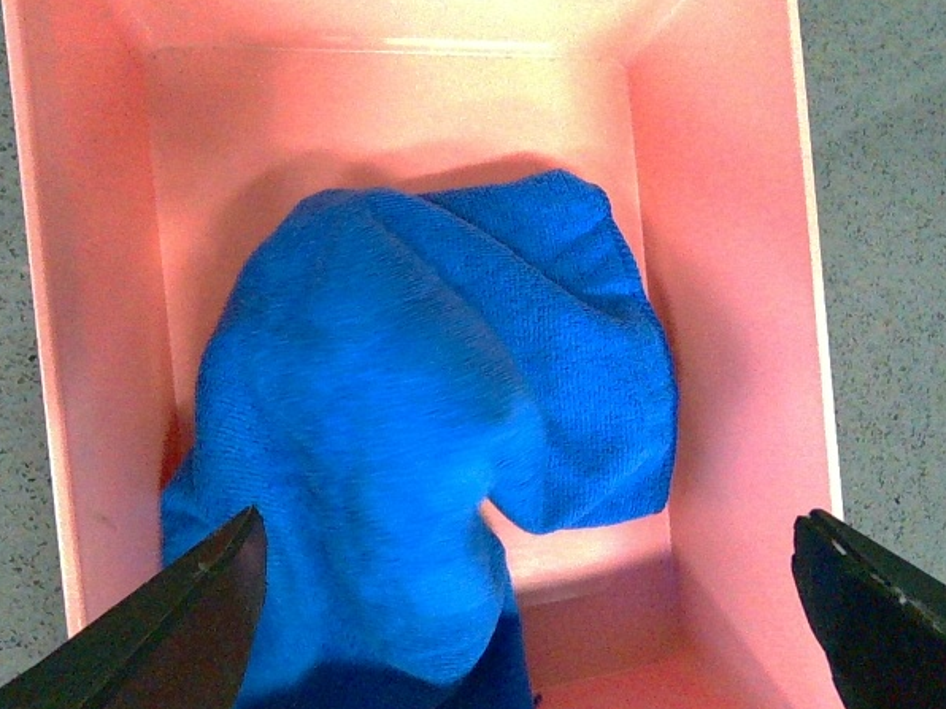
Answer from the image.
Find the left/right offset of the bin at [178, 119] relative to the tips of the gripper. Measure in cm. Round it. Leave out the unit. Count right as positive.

-13

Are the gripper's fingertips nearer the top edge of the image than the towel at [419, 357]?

no

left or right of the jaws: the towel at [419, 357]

left

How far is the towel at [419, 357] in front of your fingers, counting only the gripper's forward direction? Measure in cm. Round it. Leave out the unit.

11

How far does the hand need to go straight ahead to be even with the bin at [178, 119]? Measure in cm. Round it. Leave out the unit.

20

